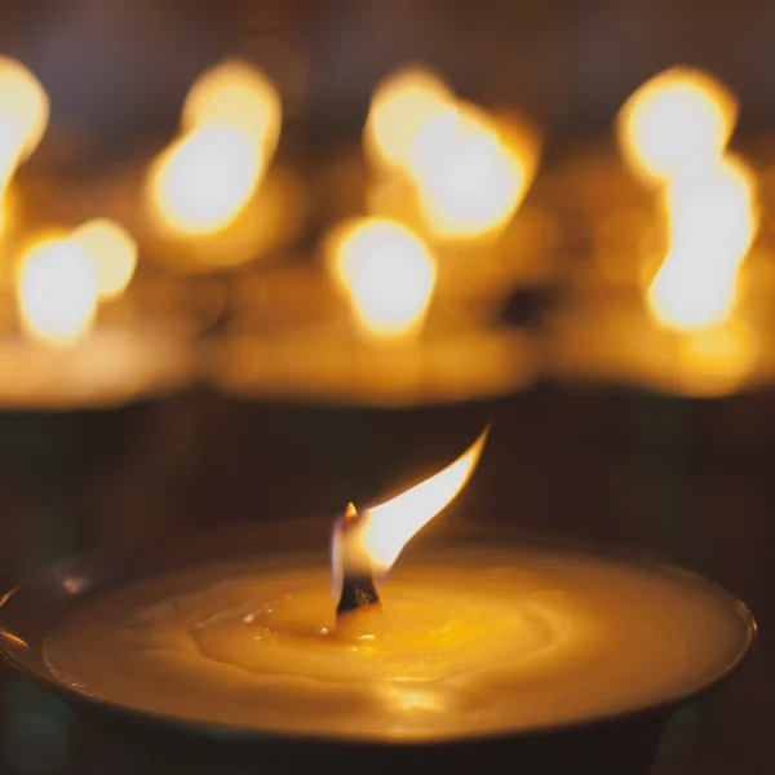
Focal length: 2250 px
In this image, which is closer: the blurred candle holder seen at (372,332) or the candle wick seen at (354,570)?
the candle wick
What's the real length of the lit candle seen at (393,633), longest dimension? Give it in m. No need to be exact.
around 0.08 metres
what is distance of the lit candle seen at (393,633) to the camera
Give it in m. No need to be exact.
around 0.25 metres
What's your best estimate of how long the blurred candle holder seen at (372,332) is? Give it in m. No need to be exact.
around 0.07 metres
